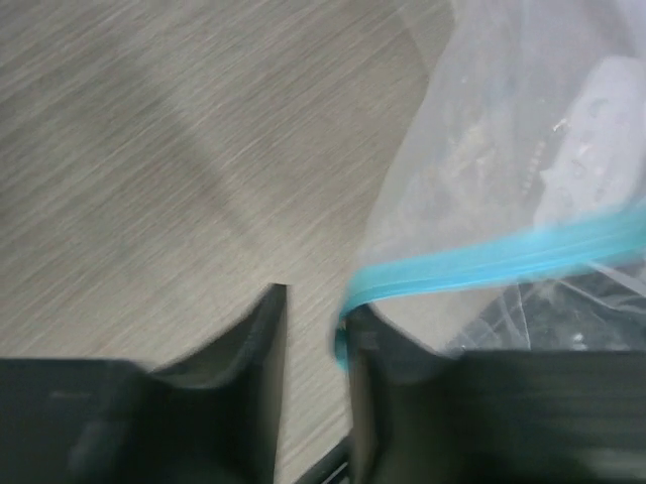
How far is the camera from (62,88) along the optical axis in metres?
0.26

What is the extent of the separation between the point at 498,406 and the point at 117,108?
303 millimetres

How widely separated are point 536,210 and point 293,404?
32.1 cm

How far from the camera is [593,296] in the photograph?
43.9 centimetres

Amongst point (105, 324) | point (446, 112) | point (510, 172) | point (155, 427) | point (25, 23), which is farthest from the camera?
point (510, 172)

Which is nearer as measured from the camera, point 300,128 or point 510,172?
point 300,128

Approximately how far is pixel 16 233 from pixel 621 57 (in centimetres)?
57.8

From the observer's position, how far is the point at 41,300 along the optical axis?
0.905 ft

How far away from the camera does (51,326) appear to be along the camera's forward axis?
28.1 cm

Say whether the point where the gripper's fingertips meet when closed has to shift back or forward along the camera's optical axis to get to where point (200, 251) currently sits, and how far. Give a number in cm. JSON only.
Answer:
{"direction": "forward", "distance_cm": 15.9}

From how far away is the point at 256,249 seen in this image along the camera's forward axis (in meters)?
0.33

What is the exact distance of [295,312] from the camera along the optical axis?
348 mm

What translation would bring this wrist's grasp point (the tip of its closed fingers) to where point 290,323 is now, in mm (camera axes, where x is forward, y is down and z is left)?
(199, 51, 26)

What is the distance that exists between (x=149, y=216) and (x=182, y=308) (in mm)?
76

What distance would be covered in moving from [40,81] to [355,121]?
8.81 inches

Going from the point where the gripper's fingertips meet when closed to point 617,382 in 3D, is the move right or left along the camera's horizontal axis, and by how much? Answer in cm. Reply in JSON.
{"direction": "right", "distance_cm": 2.8}

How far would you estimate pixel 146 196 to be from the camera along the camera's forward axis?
287mm

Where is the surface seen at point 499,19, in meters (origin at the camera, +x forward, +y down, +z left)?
(0.363, -0.208, -0.162)

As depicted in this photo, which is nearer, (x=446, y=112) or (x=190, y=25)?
(x=190, y=25)

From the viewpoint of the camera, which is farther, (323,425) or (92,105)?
(323,425)

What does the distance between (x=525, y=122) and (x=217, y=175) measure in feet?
1.00

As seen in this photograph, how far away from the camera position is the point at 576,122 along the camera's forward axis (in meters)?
0.41

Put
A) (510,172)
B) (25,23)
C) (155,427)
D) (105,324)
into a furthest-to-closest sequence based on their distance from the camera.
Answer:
(510,172) > (105,324) > (25,23) > (155,427)

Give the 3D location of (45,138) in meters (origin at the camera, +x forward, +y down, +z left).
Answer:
(0.258, -0.070, 0.183)

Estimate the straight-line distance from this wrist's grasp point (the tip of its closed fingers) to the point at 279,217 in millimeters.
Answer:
184

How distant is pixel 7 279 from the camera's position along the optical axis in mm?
266

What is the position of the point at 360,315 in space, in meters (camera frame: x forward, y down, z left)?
(0.110, 0.020, -0.010)
